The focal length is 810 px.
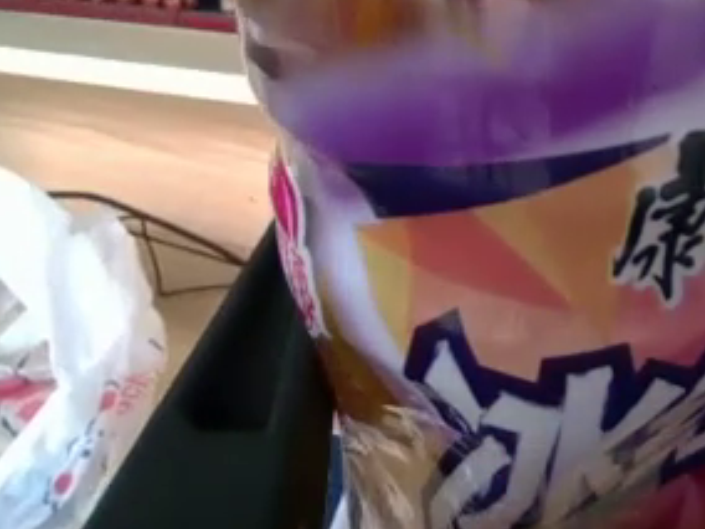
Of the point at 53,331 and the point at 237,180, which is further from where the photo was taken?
the point at 237,180

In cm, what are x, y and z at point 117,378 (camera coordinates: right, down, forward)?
(-12.5, 6.1, 46.6)

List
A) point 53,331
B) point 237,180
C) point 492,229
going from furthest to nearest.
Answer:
point 237,180 → point 53,331 → point 492,229

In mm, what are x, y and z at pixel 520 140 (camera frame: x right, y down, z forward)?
(13, -10, 61)

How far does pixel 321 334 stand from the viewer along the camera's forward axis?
0.086m

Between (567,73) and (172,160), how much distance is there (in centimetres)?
70.1

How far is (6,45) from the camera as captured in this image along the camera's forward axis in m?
0.630

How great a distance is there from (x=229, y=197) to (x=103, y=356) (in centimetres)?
28.2

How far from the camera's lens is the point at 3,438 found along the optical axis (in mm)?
499

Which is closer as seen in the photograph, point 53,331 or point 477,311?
point 477,311

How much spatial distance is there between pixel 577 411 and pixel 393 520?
3.2 cm

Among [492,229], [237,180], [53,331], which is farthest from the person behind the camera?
[237,180]

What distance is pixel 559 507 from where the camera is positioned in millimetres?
81

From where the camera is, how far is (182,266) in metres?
0.700

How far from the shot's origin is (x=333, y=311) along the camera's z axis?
8.0 cm

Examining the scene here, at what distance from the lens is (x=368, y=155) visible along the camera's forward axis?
0.067m

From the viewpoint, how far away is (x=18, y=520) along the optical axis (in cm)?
41.1

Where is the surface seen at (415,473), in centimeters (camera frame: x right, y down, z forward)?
(0.7, 2.2, 8.6)

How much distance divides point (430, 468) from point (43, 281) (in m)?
0.440

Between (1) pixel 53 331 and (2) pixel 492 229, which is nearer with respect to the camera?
(2) pixel 492 229

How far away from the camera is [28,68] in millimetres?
620
